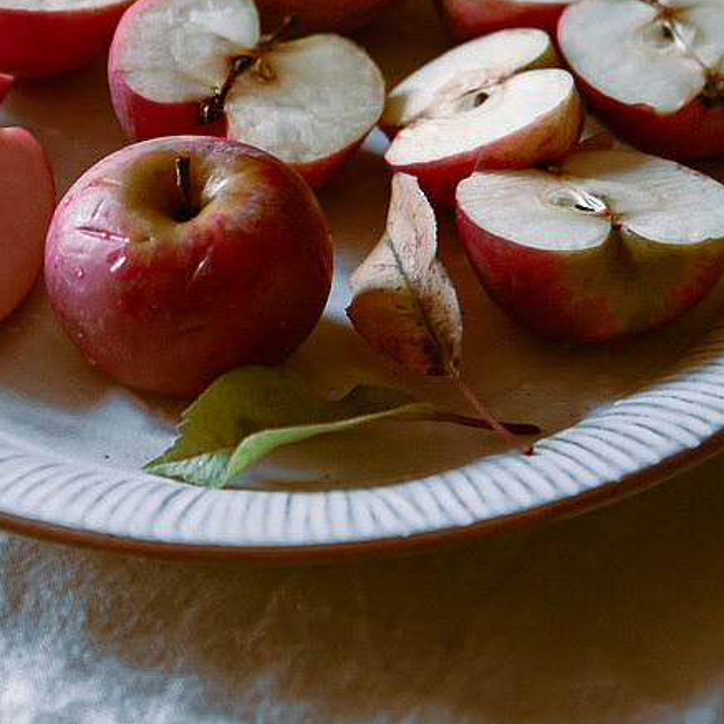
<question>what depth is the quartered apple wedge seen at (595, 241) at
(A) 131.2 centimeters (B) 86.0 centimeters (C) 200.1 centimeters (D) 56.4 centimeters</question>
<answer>(D)</answer>
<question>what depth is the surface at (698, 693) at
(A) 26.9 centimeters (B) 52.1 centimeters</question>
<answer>(B)</answer>
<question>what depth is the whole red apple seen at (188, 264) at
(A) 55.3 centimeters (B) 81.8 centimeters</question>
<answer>(A)</answer>
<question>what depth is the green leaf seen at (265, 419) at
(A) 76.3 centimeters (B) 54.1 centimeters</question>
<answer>(B)</answer>
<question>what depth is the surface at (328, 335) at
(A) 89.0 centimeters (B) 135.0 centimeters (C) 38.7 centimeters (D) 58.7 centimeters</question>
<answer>(D)</answer>
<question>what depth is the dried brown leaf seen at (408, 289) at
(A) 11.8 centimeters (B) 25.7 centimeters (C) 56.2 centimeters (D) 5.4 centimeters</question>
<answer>(C)</answer>
